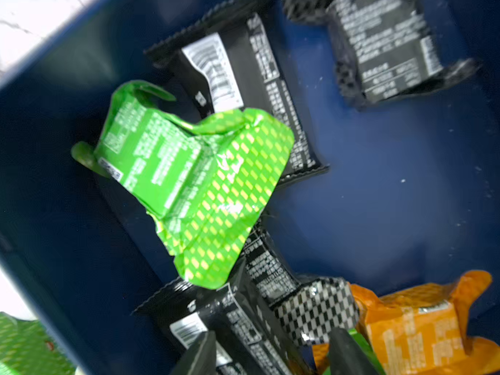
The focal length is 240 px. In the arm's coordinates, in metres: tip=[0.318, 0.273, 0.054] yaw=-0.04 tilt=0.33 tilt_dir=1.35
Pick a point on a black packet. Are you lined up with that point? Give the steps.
Black packet: pixel (256, 364)
Going straight down, the gripper lands at: (270, 335)
Error right in the picture ≈ -0.007 m
Error up in the picture ≈ -0.012 m
Picture right, in the arm's axes = (cos(yaw), sin(yaw)) = (cos(-0.04), sin(-0.04)) = (0.999, -0.040)
Picture up, in the arm's axes = (-sin(yaw), cos(yaw)) = (0.040, 0.999)
Move = error right * picture right + error up * picture up = -0.007 * (0.999, -0.040) + (-0.012) * (0.040, 0.999) = (-0.007, -0.012) m
Goal = tip + move = (0.318, 0.273) + (-0.007, -0.012) = (0.311, 0.261) m
Distance to move = sqrt((-0.007)^2 + (-0.012)^2) = 0.014 m
Lined up (within 0.02 m)? 0.014 < 0.02, so yes
